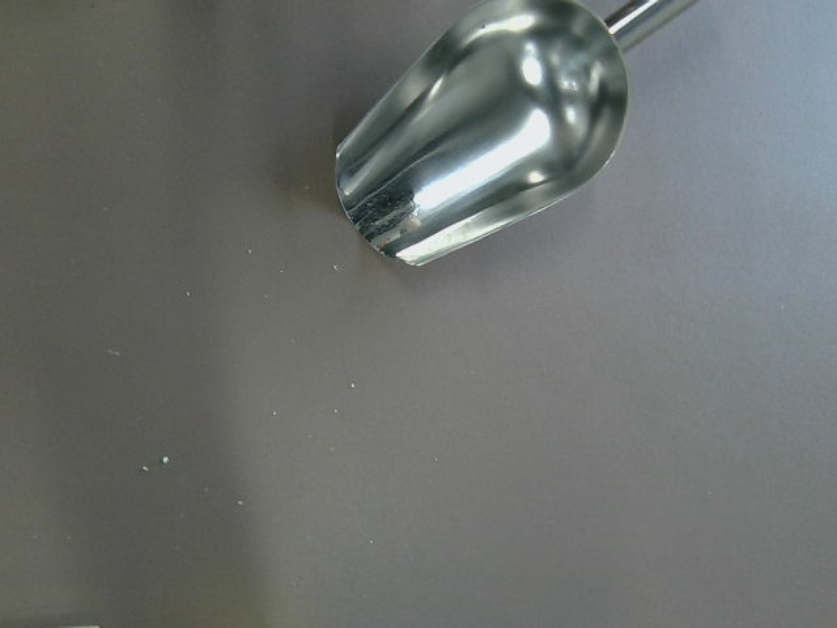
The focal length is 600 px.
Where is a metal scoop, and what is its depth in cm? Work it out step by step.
Location: (491, 126)
Endpoints: (447, 31), (586, 181)
Apparent size = √((586 - 447)² + (181 - 31)²) = 205 px
Real size ≈ 9.9 cm
Depth = focal length × real size / apparent size = 600 × 9.9 / 205 = 29.0 cm
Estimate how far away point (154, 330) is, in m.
0.305
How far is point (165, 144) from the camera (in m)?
0.300
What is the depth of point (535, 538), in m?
0.340
